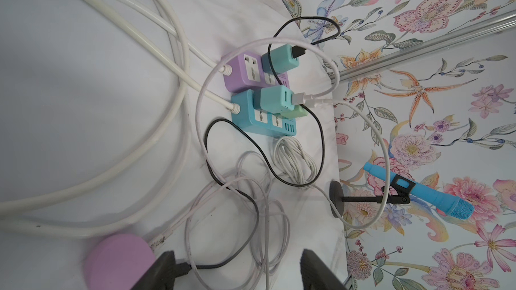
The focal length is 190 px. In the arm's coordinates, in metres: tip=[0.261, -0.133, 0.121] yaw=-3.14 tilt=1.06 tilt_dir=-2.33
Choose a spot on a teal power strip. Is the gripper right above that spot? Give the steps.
Teal power strip: pixel (256, 121)
Where the gripper would land: (138, 235)
Offset right in the picture ≈ 0.132 m
Offset up in the picture ≈ 0.129 m
Picture right, in the arm's axes = (cos(yaw), sin(yaw)) = (cos(-3.14), sin(-3.14)) = (-1.000, -0.002)
Picture up, in the arm's axes = (-sin(yaw), cos(yaw)) = (0.002, -1.000)
Move = offset right × picture right + offset up × picture up = 0.132 × (-1.000, -0.002) + 0.129 × (0.002, -1.000) = (-0.132, -0.129) m
Target = tip + move = (0.261, -0.133) + (-0.132, -0.129) = (0.129, -0.262) m
Distance to move = √((-0.132)² + (-0.129)²) = 0.185 m
Lined up (within 0.02 m)? 0.185 ≥ 0.02, so no
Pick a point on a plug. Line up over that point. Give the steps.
Plug: pixel (285, 62)
Where the gripper would land: (138, 235)
Offset right in the picture ≈ 0.152 m
Offset up in the picture ≈ 0.211 m
Picture right, in the arm's axes = (cos(yaw), sin(yaw)) = (cos(-3.14), sin(-3.14)) = (-1.000, -0.002)
Picture up, in the arm's axes = (-sin(yaw), cos(yaw)) = (0.002, -1.000)
Move = offset right × picture right + offset up × picture up = 0.152 × (-1.000, -0.002) + 0.211 × (0.002, -1.000) = (-0.152, -0.211) m
Target = tip + move = (0.261, -0.133) + (-0.152, -0.211) = (0.109, -0.344) m
Distance to move = √((-0.152)² + (-0.211)²) = 0.260 m
Lined up before the move (within 0.02 m)? 0.260 ≥ 0.02, so no
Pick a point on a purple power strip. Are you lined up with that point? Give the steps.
Purple power strip: pixel (248, 76)
Where the gripper would land: (138, 235)
Offset right in the picture ≈ 0.114 m
Offset up in the picture ≈ 0.186 m
Picture right, in the arm's axes = (cos(yaw), sin(yaw)) = (cos(-3.14), sin(-3.14)) = (-1.000, -0.002)
Picture up, in the arm's axes = (-sin(yaw), cos(yaw)) = (0.002, -1.000)
Move = offset right × picture right + offset up × picture up = 0.114 × (-1.000, -0.002) + 0.186 × (0.002, -1.000) = (-0.114, -0.186) m
Target = tip + move = (0.261, -0.133) + (-0.114, -0.186) = (0.147, -0.319) m
Distance to move = √((-0.114)² + (-0.186)²) = 0.218 m
Lined up (within 0.02 m)? 0.218 ≥ 0.02, so no
